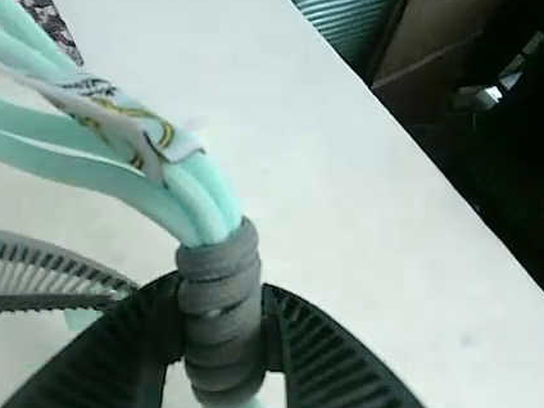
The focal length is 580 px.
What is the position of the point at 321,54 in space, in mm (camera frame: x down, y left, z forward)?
(-157, -52, 608)

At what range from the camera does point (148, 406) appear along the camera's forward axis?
9.7 cm

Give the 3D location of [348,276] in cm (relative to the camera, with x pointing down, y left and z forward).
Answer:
(6.1, -6.4, 48.7)

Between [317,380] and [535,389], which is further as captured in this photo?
[535,389]

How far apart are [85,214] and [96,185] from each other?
34.7 centimetres

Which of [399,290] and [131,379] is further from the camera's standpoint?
[399,290]

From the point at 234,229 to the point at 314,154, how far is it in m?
0.421

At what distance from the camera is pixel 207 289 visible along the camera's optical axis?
118 millimetres

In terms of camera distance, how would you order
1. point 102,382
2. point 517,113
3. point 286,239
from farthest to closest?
point 517,113, point 286,239, point 102,382

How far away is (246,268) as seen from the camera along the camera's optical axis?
12.1 cm

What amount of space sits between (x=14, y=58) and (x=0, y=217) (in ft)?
1.125

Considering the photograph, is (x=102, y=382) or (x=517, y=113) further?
(x=517, y=113)

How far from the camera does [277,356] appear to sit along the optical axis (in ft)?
0.393

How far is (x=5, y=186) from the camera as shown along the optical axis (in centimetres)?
43.7

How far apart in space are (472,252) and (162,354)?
477 mm

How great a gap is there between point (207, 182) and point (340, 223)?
400 mm

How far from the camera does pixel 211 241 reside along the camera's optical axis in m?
0.117

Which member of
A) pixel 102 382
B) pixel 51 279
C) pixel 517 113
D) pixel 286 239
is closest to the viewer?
pixel 102 382

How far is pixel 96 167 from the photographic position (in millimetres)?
116

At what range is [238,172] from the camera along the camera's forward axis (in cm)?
50.2

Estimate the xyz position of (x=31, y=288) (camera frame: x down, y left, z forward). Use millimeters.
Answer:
(27, 78, 185)

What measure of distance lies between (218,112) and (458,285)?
0.872ft

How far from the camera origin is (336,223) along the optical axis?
0.508 metres
